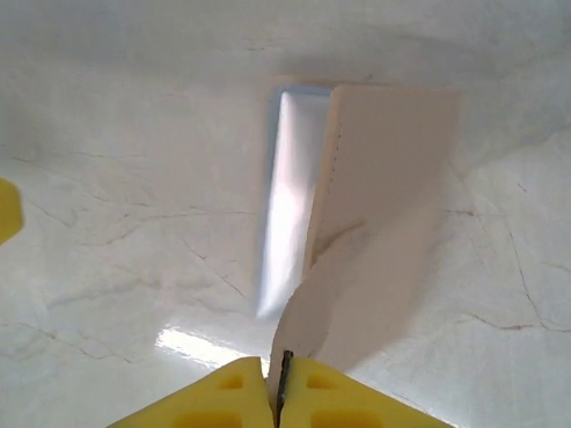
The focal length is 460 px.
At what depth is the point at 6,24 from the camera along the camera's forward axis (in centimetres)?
25.3

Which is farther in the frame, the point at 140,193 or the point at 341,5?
the point at 140,193

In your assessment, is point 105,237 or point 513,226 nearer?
point 513,226

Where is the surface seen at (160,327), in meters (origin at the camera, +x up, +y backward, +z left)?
(-0.062, -0.243, 0.068)

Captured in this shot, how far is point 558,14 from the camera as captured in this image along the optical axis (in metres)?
0.19

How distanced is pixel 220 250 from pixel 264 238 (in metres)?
0.02

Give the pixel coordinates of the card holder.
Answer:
[379,201]

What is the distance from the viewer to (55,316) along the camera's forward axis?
0.850 feet

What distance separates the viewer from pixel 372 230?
19.9cm

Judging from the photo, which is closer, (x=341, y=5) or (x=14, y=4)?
(x=341, y=5)

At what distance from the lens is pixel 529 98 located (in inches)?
7.65

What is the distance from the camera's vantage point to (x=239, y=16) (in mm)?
221

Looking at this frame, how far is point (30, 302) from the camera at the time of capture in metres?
0.26

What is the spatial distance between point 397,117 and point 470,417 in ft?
0.46

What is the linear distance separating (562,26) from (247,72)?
137 millimetres

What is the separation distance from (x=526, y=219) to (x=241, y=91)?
142 millimetres

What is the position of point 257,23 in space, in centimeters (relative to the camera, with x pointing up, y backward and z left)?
(9.2, -21.9, 1.3)

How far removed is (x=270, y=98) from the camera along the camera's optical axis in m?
0.22
